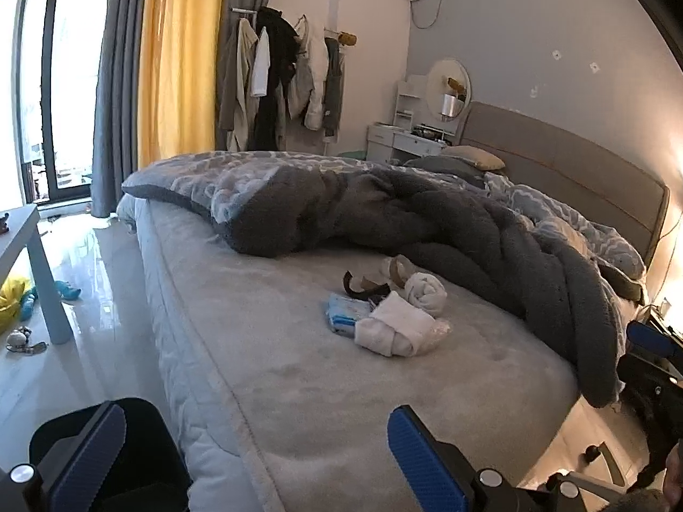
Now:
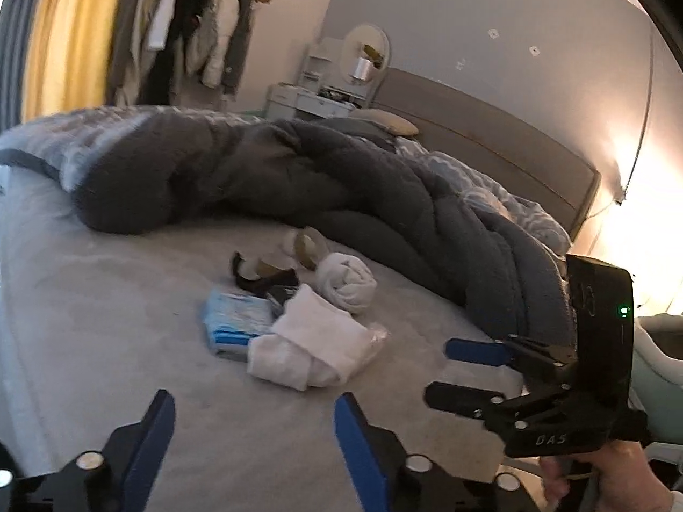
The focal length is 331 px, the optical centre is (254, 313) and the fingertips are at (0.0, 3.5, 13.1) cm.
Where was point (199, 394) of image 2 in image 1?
[322, 350]
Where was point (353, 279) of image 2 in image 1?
[429, 290]
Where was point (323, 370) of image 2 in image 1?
[401, 341]
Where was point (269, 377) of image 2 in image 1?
[367, 345]
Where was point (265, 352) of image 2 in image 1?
[365, 328]
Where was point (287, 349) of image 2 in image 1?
[379, 326]
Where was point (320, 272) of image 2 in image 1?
[407, 287]
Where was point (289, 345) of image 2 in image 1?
[381, 324]
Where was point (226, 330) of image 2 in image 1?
[341, 316]
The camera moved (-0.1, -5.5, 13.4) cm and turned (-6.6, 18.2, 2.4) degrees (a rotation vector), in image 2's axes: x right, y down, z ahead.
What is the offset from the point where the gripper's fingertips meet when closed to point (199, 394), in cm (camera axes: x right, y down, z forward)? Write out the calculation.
Same point in image 1: (322, 350)
Lens distortion: small
Without the rotation = (322, 350) rotated by (6.6, -18.2, -2.4) degrees = (216, 311)
Parallax in y = 311 - 394 = -83 px
Pixels from centre = 311 - 313 = -2 px
Depth = (focal length × move down - pixels from centre × move ahead) / parallax = (331 × (-5.5) - (-2) × 13.4) / (-83) = (-1820.5 - (-26.8)) / (-83) = -1793.7 / (-83) = 21.6 cm
Right of the camera ≈ -3.7 cm
Down from the camera ≈ 5.4 cm
Offset = (right, down, depth) - fingertips = (-3.7, 5.4, 21.6) - (0.0, 3.5, 13.1) = (-3.7, 1.9, 8.5) cm
Would the fingertips close on that exact spot? no
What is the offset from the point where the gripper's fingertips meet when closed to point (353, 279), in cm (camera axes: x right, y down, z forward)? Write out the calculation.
Same point in image 1: (429, 290)
Lens distortion: too large to triangulate
Depth ≈ 32.8 cm
Right of the camera ≈ 10.1 cm
Down from the camera ≈ -3.5 cm
Offset = (right, down, depth) - fingertips = (10.1, -3.5, 32.8) - (0.0, 3.5, 13.1) = (10.1, -7.0, 19.7) cm
Would the fingertips close on that exact spot? no
